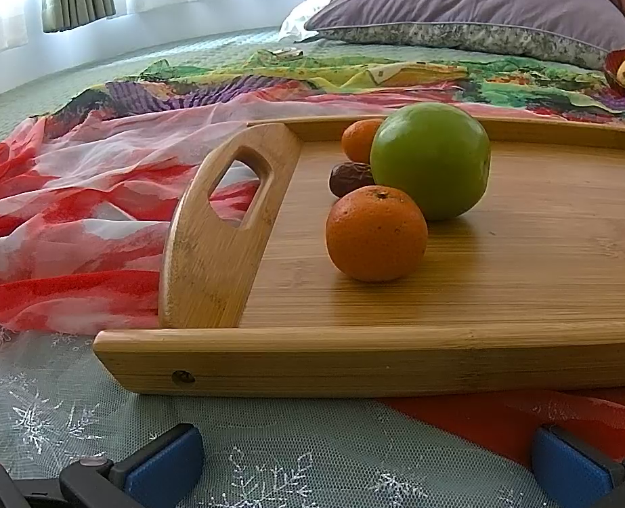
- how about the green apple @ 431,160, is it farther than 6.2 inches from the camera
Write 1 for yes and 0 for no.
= 1
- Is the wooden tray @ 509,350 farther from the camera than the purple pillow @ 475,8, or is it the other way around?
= purple pillow
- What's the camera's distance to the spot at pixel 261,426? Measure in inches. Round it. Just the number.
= 6
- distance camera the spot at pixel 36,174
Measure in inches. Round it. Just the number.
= 16
